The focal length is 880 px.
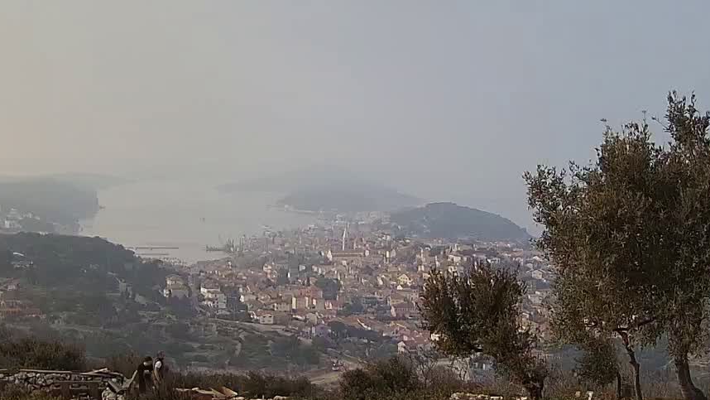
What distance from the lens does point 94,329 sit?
143 ft

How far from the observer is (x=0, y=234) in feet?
222

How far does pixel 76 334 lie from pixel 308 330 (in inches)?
441

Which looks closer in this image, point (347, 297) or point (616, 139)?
point (616, 139)

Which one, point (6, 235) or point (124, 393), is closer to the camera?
point (124, 393)

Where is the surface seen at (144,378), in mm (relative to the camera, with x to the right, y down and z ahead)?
(-4208, 3526, 18050)

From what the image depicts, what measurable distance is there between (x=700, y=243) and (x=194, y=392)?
11423mm

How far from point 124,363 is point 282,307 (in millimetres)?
28872

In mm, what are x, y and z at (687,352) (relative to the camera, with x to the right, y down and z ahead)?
(4115, 1860, 11330)

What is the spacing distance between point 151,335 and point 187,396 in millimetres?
25689

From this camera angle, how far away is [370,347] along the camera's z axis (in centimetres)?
4136

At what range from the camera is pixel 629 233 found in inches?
422

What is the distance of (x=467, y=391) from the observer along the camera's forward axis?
20045mm

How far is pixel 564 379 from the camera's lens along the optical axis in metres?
23.9

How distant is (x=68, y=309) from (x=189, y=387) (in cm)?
2996

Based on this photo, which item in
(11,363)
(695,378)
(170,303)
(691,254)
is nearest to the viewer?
(691,254)

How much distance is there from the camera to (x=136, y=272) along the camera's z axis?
59.3 metres

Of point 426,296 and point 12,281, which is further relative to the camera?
point 12,281

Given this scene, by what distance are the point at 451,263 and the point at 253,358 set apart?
1936 cm

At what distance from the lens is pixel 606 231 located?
10.8m

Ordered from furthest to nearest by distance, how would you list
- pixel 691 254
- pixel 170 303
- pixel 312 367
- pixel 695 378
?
pixel 170 303 → pixel 312 367 → pixel 695 378 → pixel 691 254

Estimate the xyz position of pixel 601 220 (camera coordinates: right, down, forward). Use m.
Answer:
(2.96, 0.23, 10.79)

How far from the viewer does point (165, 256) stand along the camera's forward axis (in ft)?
247
